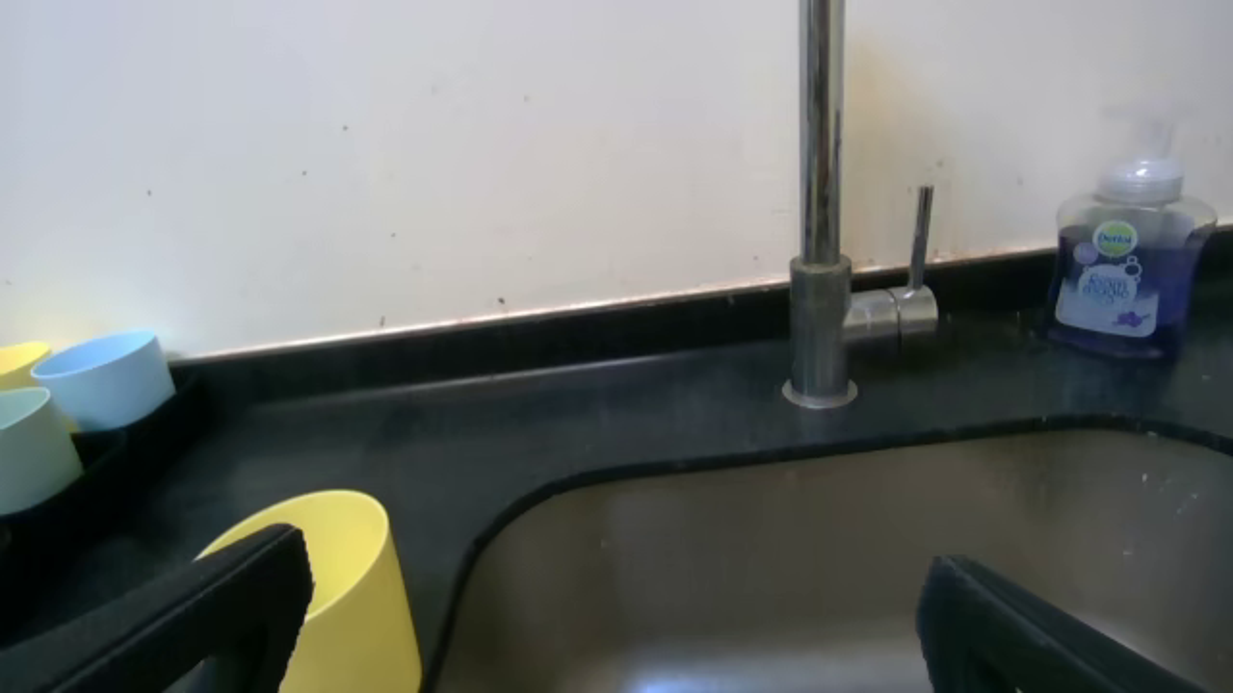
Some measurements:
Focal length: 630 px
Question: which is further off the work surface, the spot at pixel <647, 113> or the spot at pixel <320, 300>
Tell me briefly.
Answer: The one that's higher is the spot at pixel <647, 113>.

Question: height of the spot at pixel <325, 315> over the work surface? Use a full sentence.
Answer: Measured up from the work surface, the spot at pixel <325, 315> is at 7.1 centimetres.

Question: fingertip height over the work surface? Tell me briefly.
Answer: The fingertips are 17.0 centimetres off the work surface.

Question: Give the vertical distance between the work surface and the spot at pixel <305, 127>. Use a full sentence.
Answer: Measured up from the work surface, the spot at pixel <305, 127> is at 21.5 centimetres.

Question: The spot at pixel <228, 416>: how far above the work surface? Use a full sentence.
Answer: Measured up from the work surface, the spot at pixel <228, 416> is at 0.0 centimetres.

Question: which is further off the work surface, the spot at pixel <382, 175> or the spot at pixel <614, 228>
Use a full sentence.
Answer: Of the spot at pixel <382, 175> and the spot at pixel <614, 228>, the spot at pixel <382, 175> is higher.

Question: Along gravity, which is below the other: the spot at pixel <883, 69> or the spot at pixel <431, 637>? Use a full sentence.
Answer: Of the spot at pixel <883, 69> and the spot at pixel <431, 637>, the spot at pixel <431, 637> is lower.

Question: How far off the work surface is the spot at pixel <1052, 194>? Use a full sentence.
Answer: The spot at pixel <1052, 194> is 8.7 centimetres above the work surface.

